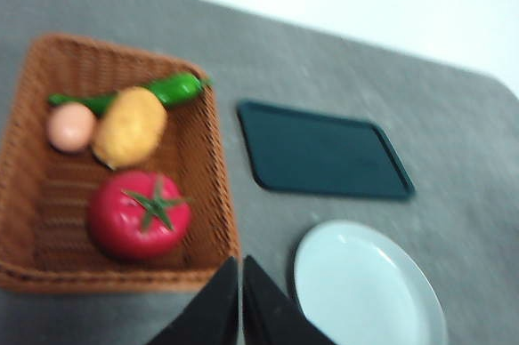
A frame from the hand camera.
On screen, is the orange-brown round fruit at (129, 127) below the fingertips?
no
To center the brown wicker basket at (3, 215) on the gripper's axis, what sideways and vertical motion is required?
17.5cm left, 6.4cm down
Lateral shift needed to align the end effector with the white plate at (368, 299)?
14.2cm right
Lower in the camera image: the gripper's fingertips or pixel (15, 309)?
pixel (15, 309)
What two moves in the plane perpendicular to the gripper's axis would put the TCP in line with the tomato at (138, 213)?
8.3cm left, 7.5cm down
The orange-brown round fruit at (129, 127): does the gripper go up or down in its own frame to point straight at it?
down
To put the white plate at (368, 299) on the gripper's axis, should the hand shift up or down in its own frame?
down
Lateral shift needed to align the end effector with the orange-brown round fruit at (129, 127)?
10.7cm left
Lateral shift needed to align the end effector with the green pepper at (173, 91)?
7.8cm left
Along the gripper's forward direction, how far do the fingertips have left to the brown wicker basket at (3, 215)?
16.2cm
